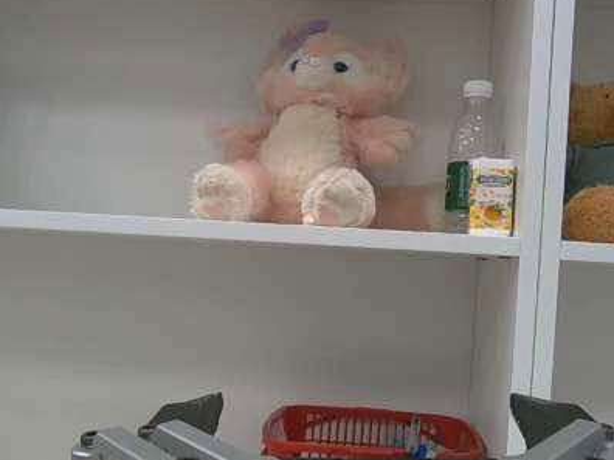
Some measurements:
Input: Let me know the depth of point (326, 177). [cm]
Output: Roughly 60.8 cm.
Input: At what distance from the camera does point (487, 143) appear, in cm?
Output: Its depth is about 66.6 cm.
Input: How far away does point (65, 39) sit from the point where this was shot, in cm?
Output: Maybe 88.1 cm.
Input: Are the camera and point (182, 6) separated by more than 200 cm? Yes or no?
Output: no
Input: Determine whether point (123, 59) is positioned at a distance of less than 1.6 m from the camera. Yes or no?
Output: yes
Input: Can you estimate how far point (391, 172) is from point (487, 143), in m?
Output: It comes to 0.164 m.
